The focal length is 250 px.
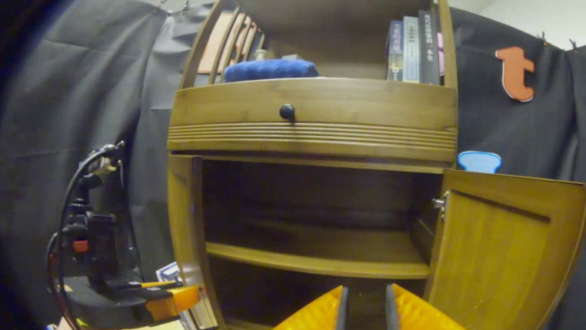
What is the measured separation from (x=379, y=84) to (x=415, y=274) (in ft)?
1.27

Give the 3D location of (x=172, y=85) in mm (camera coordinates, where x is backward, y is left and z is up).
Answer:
(-826, 479, 341)

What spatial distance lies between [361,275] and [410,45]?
583 mm

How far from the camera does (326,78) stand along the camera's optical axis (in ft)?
1.30

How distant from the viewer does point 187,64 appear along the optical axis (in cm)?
51.4

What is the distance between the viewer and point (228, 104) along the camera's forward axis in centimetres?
43.6

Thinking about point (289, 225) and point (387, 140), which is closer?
point (387, 140)

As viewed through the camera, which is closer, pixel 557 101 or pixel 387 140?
pixel 387 140

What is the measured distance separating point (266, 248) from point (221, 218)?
210 mm

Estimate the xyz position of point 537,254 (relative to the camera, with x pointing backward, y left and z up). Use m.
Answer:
(-0.105, -0.178, -0.076)

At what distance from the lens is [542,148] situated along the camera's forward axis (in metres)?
0.56

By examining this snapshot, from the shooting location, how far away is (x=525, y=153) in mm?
586

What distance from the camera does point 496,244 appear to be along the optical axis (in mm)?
169

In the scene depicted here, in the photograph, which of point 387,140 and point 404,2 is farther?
point 404,2

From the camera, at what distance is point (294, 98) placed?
404 millimetres

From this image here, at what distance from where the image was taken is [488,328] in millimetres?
136

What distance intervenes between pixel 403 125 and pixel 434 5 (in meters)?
0.55

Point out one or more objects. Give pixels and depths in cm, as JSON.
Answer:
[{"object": "blue cloth", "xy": [271, 69], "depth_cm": 44.4}, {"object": "shelf", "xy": [325, 261], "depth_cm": 44.0}, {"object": "wooden shoe cabinet", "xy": [310, 126], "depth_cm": 38.9}]
